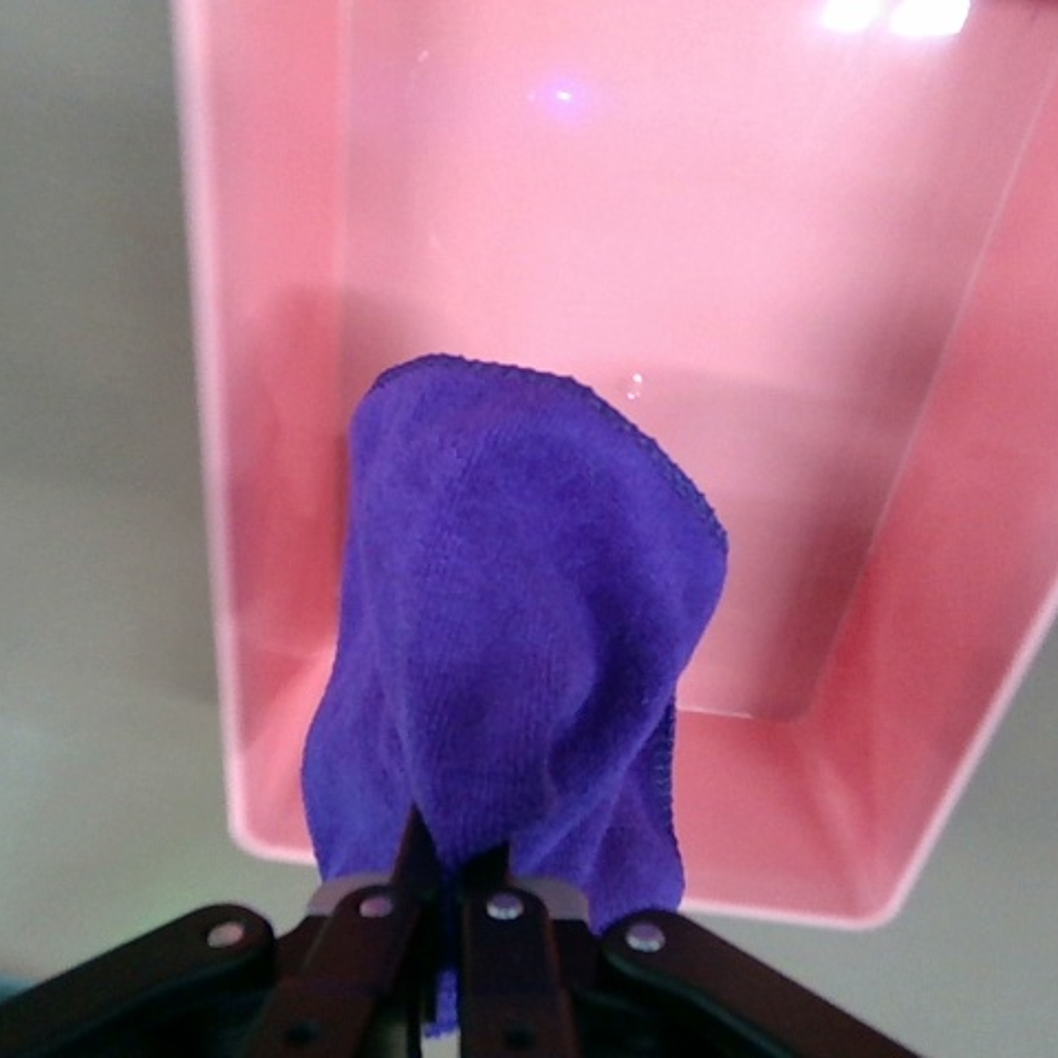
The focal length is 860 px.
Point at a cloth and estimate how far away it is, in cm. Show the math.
Pixel: (534, 560)
Endpoints: (490, 846), (557, 377)
Span in pixels = √((557 - 490)² + (846 - 377)²) = 474 px
Physical span ≈ 8.6 cm
Depth = focal length × physical span / span in pixels = 860 × 8.6 / 474 = 15.6 cm
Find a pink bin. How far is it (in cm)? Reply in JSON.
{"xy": [887, 254], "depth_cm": 29.7}
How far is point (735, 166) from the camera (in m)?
0.285
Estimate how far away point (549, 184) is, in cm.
29.0
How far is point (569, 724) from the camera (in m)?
0.144
